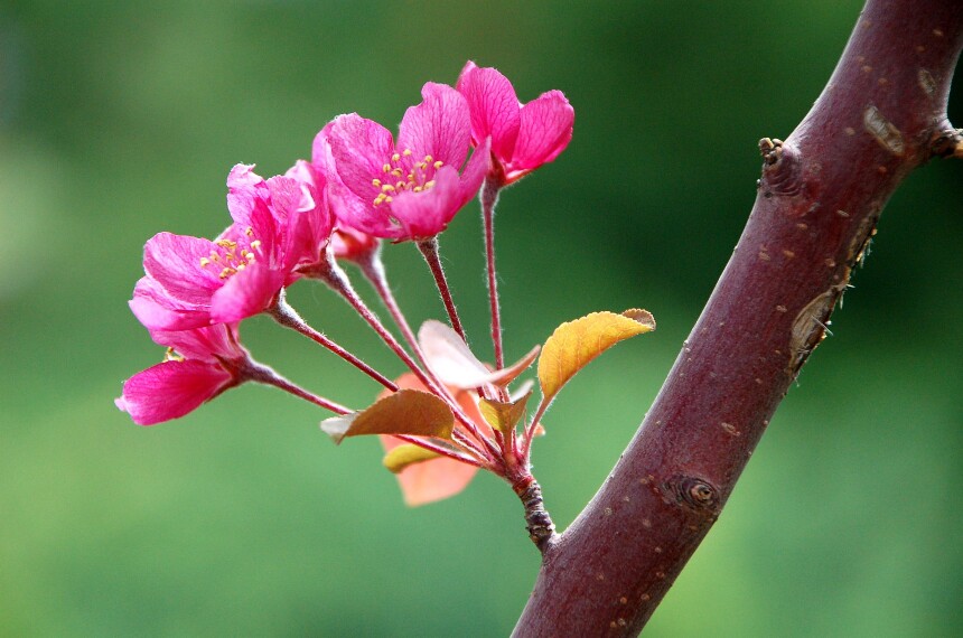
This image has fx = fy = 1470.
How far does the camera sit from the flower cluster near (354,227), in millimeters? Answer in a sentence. The distance from the camera to the flower cluster near (354,227) is 233 mm.
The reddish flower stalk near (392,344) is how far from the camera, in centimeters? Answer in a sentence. Relative to the camera, the reddish flower stalk near (392,344) sits at a depth of 24.1 cm.
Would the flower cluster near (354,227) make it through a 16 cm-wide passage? yes
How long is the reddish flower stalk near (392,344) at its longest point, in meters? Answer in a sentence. The maximum extent of the reddish flower stalk near (392,344) is roughly 0.043 m.
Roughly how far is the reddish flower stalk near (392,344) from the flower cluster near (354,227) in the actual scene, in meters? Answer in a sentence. The Euclidean distance from the reddish flower stalk near (392,344) to the flower cluster near (354,227) measures 0.021 m.
